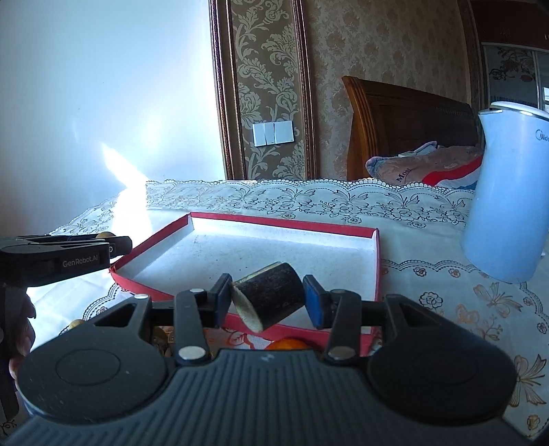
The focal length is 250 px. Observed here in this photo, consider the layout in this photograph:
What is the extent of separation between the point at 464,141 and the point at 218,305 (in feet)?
7.843

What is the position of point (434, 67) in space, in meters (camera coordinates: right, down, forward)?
(1.289, -1.148, 1.392)

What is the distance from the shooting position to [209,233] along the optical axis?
42.8cm

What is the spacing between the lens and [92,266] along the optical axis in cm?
14.4

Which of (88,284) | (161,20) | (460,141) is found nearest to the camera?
(88,284)

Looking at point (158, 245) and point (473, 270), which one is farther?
point (158, 245)

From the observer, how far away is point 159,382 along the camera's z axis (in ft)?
0.142

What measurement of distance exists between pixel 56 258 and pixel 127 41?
0.962m

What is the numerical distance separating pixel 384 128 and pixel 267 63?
66.9 centimetres

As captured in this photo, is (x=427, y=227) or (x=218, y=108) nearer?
(x=427, y=227)

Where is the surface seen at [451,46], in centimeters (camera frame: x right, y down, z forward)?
(165.3, -152.4, 143.3)

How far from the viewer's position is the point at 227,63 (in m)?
0.805

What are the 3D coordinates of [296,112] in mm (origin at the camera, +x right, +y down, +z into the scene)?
(127, -436, 999)

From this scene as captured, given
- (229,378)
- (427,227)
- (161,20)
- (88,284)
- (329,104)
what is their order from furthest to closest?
(329,104) → (161,20) → (427,227) → (88,284) → (229,378)

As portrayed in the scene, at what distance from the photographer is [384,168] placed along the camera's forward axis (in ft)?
3.386

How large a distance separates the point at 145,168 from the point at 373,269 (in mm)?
877

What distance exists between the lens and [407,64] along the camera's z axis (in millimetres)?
1258

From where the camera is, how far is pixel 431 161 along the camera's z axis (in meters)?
1.044

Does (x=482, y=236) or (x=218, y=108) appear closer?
(x=482, y=236)

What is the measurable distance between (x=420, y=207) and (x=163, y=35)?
0.994m

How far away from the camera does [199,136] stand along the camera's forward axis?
90.6cm

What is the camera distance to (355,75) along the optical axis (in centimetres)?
112.3

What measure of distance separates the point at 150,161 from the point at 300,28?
0.832 metres
